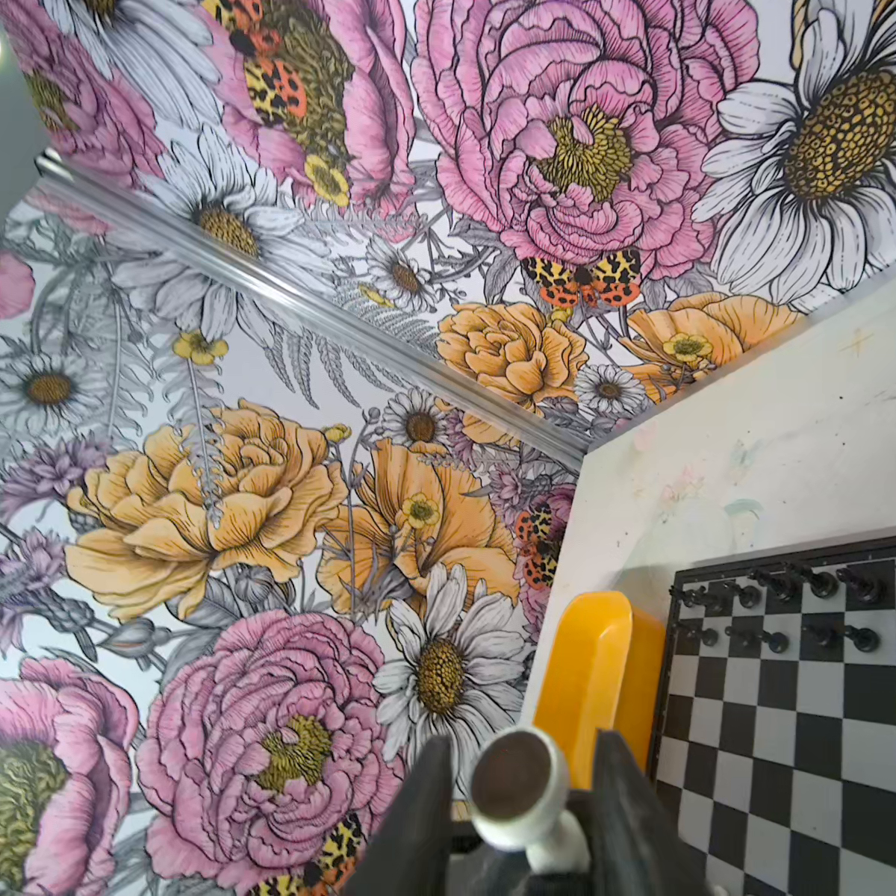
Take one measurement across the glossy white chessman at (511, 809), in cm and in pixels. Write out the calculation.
Real size: about 1.6 cm
Opposite edges: (472, 820), (567, 795)
Size in the image = sqrt((567 - 472)^2 + (820 - 795)^2) = 98 px
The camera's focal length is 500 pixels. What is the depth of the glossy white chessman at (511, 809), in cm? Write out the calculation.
Distance from the camera = focal length * real size / size in the image = 500 * 1.6 / 98 = 8.2 cm
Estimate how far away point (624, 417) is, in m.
0.908
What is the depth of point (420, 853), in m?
0.071
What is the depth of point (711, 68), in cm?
41.9
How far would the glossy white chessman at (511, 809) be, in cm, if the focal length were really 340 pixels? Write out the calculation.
Distance from the camera = focal length * real size / size in the image = 340 * 1.6 / 98 = 5.6 cm
